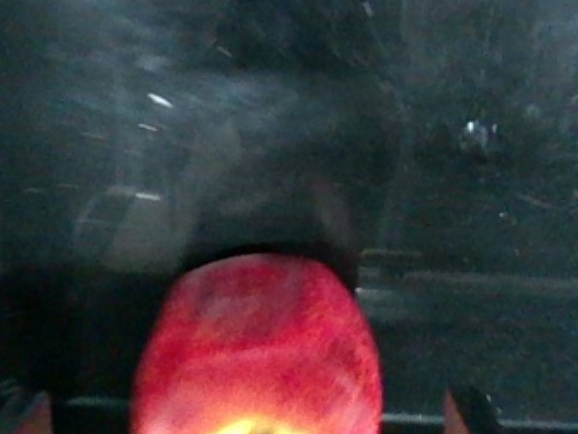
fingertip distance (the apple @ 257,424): 0.8 centimetres
